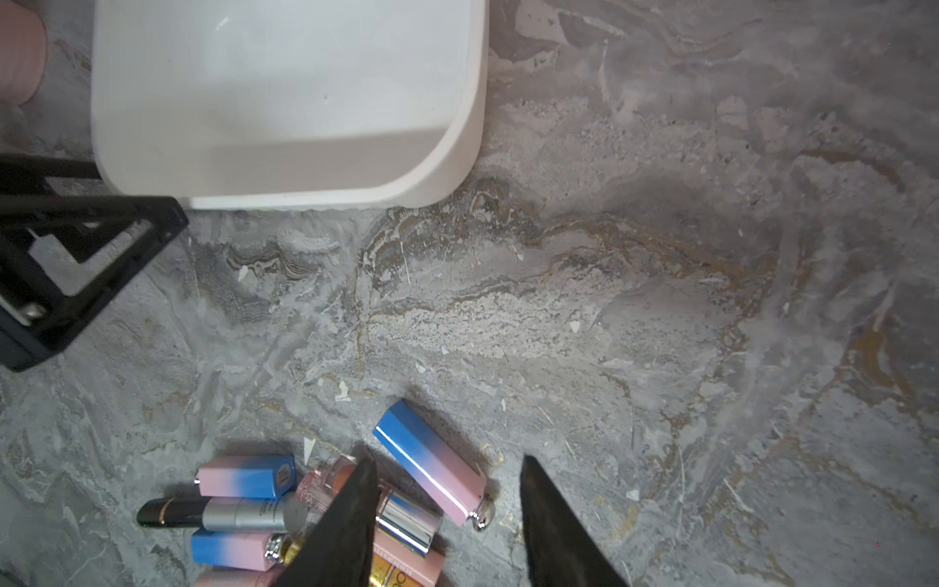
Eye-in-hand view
Please say distance from gripper finger tip until the box at <284, 101>. Use millimetres.
256 mm

